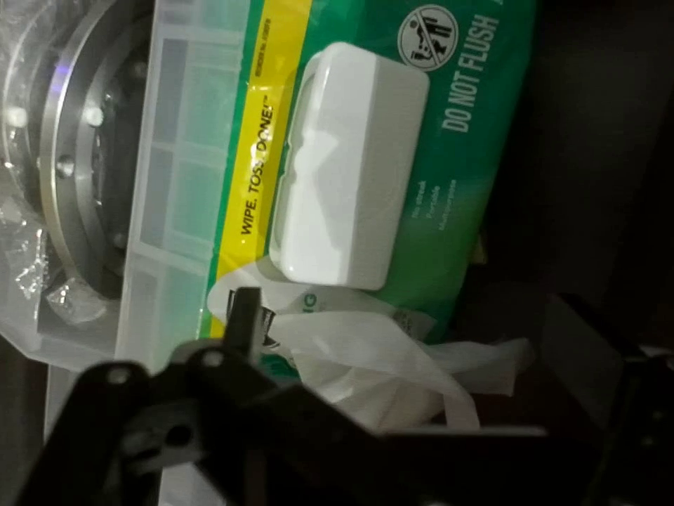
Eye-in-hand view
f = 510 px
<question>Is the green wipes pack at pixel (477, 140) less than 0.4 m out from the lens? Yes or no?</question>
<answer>Yes</answer>
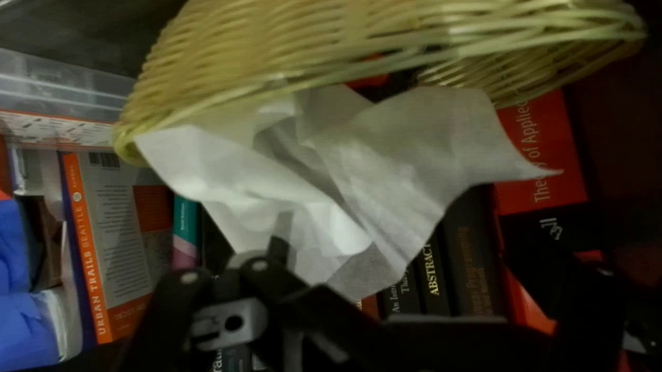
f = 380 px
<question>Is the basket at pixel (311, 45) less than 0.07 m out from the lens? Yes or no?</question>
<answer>No</answer>
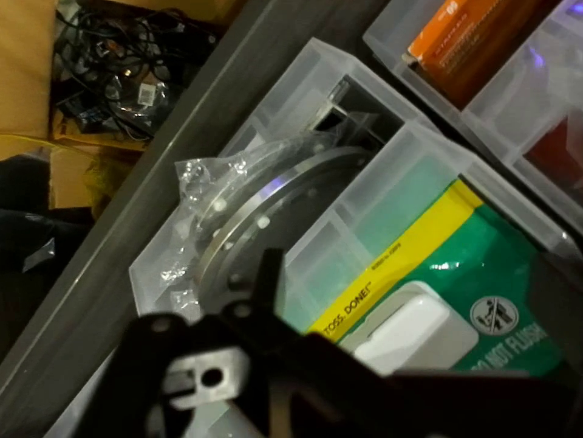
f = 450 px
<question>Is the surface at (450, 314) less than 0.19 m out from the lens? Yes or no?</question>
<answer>No</answer>
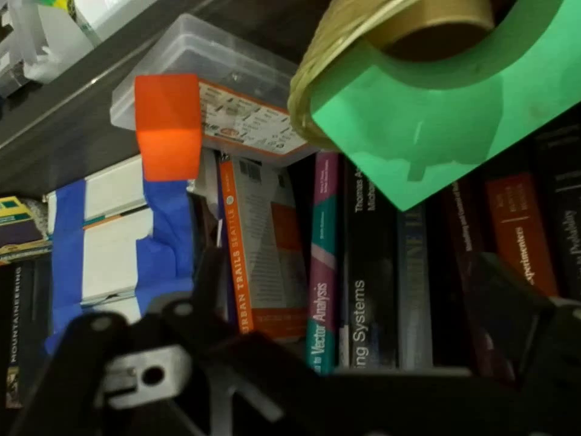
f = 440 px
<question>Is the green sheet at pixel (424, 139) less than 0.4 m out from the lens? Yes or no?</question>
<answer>Yes</answer>
